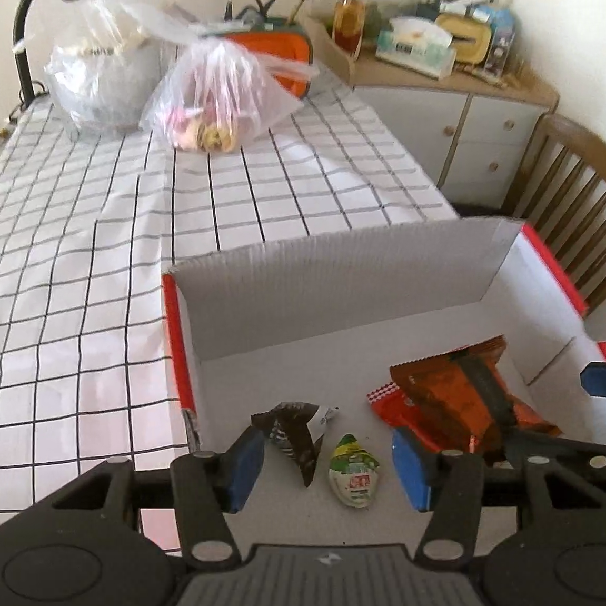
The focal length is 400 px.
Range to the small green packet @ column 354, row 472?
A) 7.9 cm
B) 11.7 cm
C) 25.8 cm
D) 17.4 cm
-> C
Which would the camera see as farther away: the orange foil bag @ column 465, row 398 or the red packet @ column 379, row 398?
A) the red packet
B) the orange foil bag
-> A
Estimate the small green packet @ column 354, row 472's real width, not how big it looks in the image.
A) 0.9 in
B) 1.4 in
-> B
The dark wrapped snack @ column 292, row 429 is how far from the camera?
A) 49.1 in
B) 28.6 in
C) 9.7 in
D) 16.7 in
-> C
